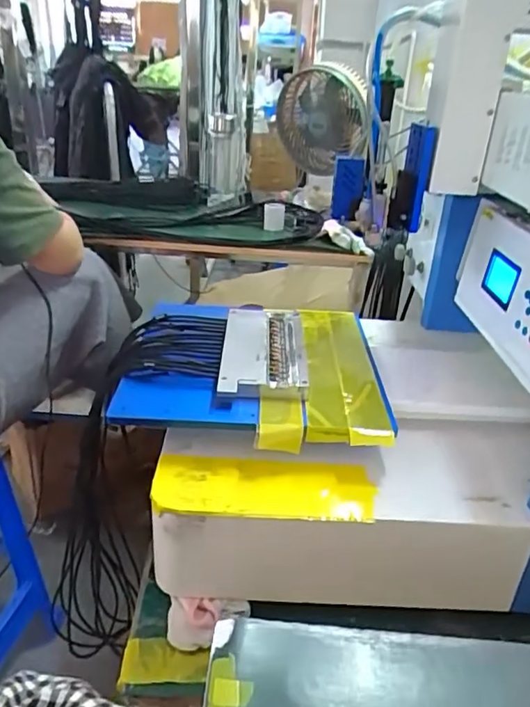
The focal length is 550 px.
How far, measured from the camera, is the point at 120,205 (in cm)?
119.6

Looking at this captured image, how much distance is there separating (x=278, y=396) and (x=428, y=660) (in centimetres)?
31.0

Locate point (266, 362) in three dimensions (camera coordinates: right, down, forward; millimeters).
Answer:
(2, 10, 642)

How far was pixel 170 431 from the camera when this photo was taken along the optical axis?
1.934 feet

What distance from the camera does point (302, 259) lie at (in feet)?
3.284

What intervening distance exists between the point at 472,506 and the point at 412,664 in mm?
232

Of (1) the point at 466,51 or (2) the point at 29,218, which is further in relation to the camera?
(2) the point at 29,218

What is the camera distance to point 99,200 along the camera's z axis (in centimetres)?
120.5

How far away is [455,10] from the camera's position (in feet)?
2.350

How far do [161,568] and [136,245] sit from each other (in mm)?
636

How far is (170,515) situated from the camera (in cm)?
51.1

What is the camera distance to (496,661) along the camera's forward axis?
336mm

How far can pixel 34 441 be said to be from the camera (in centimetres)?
124.5

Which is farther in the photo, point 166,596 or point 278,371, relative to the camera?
point 278,371

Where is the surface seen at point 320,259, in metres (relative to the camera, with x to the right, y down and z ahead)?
(0.101, -0.171, 1.011)

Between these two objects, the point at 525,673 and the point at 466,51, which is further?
the point at 466,51

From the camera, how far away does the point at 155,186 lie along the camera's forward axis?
1286 millimetres

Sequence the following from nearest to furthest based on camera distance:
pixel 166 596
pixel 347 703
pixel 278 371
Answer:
pixel 347 703 → pixel 166 596 → pixel 278 371

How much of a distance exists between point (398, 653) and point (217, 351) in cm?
39.6

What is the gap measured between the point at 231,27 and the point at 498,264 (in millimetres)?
1922

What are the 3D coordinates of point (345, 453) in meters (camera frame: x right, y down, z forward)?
(0.084, 0.104, 0.574)

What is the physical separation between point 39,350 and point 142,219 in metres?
0.423

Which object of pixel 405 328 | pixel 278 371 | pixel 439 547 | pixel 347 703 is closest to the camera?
pixel 347 703
